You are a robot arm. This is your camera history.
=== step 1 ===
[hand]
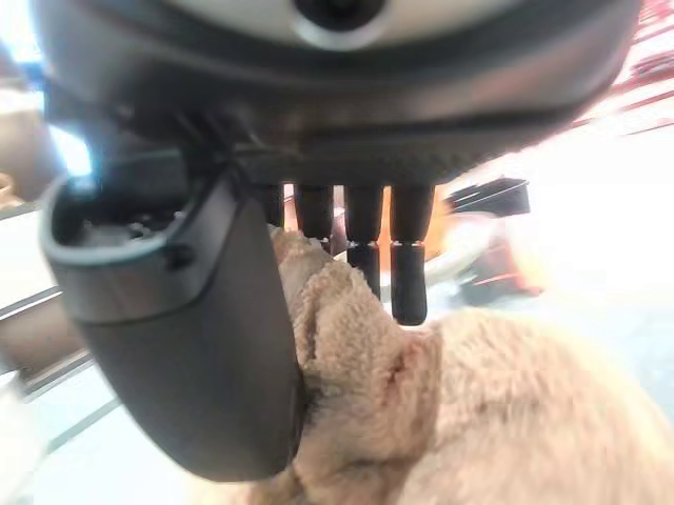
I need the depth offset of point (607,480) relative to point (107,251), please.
Point (607,480) is farther by 32 mm.

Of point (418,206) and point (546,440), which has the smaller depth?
Point (546,440) sits closer.

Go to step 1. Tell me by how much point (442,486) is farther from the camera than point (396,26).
Around 34 mm, I think.

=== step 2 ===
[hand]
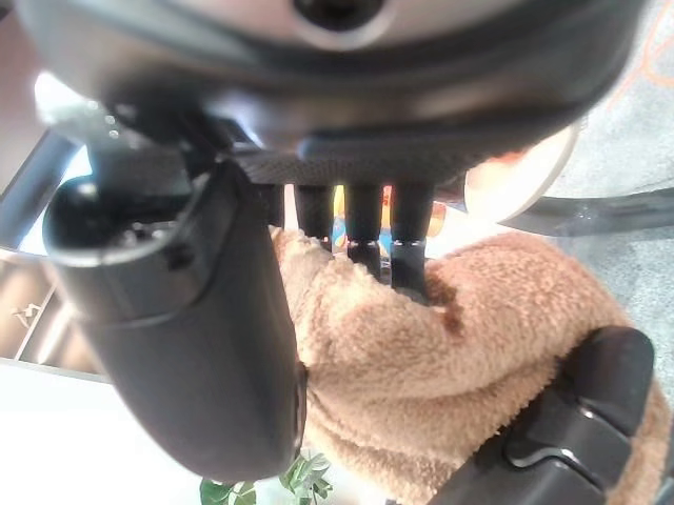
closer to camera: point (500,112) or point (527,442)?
Closer: point (500,112)

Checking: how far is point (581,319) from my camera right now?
86 mm from the camera.

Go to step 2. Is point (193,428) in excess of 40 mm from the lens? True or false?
true

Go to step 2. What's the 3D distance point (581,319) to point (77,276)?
roughly 111 mm

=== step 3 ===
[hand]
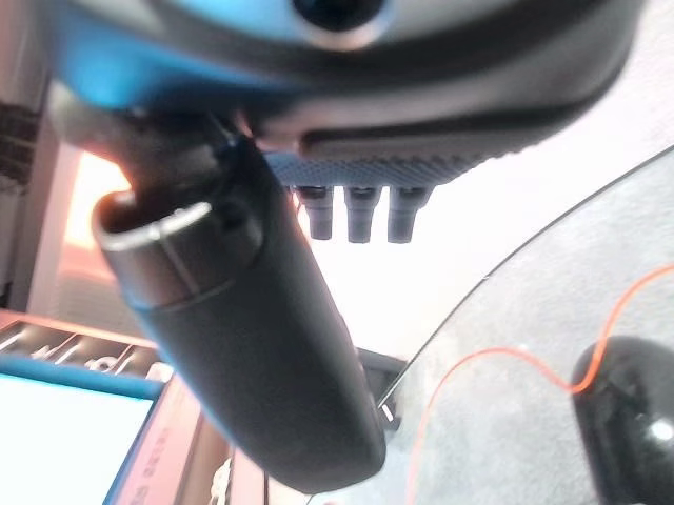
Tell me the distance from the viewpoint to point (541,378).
It's roughly 226 mm from the lens.

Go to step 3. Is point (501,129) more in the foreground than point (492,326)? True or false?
true

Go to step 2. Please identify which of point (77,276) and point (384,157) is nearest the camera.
Pretty sure it's point (77,276).

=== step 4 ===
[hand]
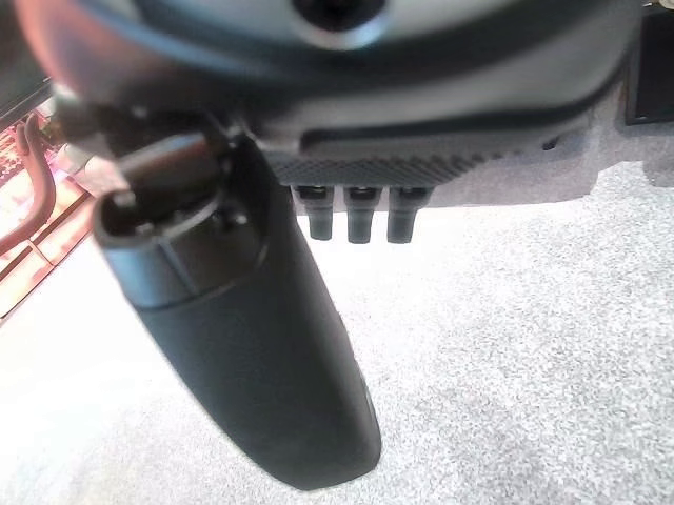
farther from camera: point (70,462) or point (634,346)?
Point (70,462), it's more distant.

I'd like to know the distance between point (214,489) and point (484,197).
~746 mm

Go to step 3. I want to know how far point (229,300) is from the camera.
Roughly 53 mm from the viewpoint.

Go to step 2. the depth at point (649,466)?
It's 86 mm away.

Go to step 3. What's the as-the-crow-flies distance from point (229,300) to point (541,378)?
Estimated: 249 mm.

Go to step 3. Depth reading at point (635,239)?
That's 195 mm.

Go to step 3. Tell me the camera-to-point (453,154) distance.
Somewhere near 61 mm.

